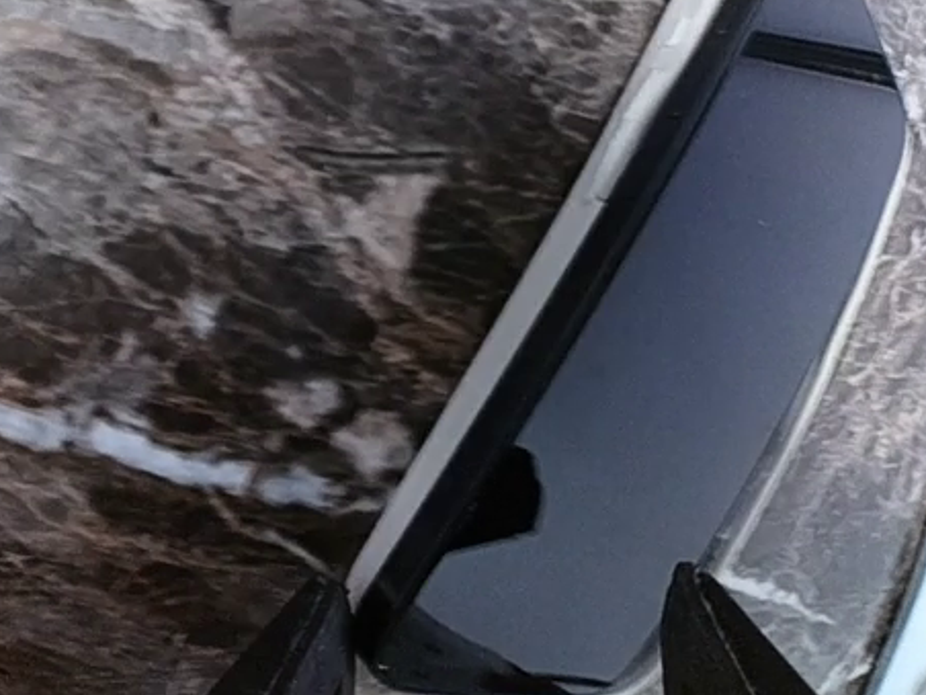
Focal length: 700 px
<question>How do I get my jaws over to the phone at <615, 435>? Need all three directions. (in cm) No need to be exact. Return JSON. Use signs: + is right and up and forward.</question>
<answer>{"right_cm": 2, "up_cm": 1, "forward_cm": 3}</answer>
